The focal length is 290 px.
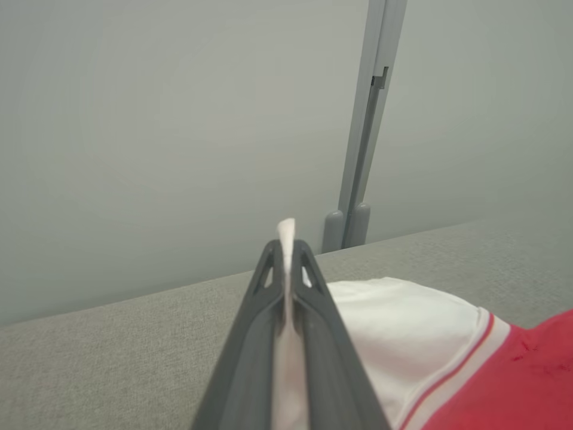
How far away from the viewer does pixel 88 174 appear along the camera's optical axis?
40.6 centimetres

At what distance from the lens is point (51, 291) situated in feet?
1.519

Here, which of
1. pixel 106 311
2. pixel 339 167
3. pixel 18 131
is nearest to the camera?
pixel 106 311

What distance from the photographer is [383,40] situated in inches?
18.41

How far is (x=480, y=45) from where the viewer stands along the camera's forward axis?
0.523 m

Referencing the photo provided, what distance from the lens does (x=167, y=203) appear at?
466 mm

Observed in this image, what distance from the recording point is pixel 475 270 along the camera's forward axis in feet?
0.861

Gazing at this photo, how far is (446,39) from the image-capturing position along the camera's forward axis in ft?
1.626

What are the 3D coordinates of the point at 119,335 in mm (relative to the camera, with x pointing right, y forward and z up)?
(-119, 205, -85)

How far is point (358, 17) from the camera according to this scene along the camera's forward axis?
0.429 meters

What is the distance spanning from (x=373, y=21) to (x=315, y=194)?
0.290 m

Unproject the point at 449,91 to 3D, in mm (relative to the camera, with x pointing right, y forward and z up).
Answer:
(312, 552, 236)

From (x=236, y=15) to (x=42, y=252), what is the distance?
43.6cm

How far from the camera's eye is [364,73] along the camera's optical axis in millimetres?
477

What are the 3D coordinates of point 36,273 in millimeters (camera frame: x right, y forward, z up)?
(-385, 444, -90)

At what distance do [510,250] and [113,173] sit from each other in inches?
19.83

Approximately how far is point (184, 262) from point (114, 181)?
0.182 m

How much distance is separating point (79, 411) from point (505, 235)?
41.4 centimetres

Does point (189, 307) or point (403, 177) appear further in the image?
point (403, 177)

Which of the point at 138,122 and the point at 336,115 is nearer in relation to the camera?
the point at 138,122

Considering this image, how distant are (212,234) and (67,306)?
0.267m

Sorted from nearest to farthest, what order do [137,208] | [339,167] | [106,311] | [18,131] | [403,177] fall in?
1. [106,311]
2. [18,131]
3. [137,208]
4. [339,167]
5. [403,177]

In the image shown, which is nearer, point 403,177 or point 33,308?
point 33,308
